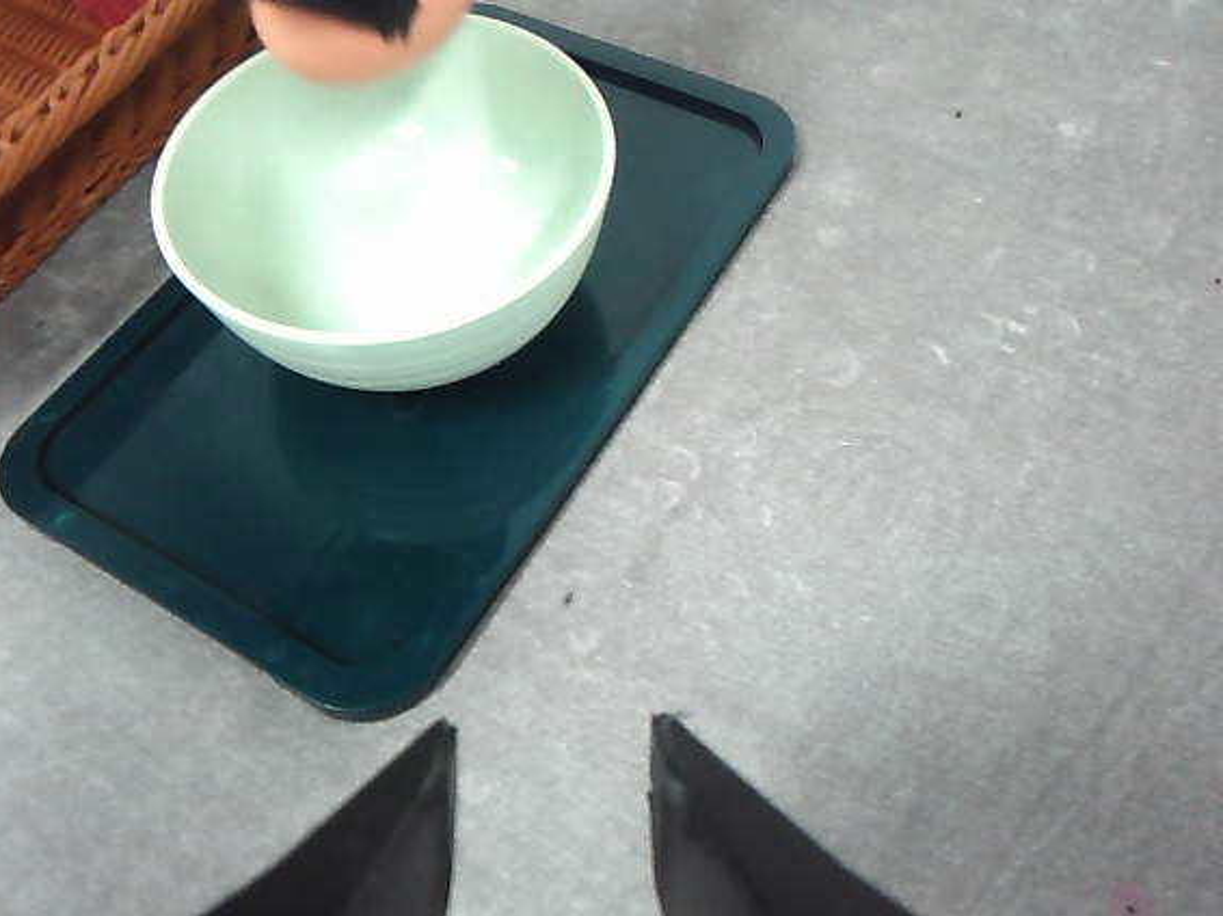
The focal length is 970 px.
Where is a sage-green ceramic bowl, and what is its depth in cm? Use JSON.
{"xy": [390, 232], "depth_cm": 33.5}
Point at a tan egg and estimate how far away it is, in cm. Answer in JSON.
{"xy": [327, 48], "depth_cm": 24.3}
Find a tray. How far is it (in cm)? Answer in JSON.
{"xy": [338, 530], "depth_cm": 29.2}
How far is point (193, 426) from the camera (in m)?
0.31
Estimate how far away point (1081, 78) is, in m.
0.37
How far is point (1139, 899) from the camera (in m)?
0.24
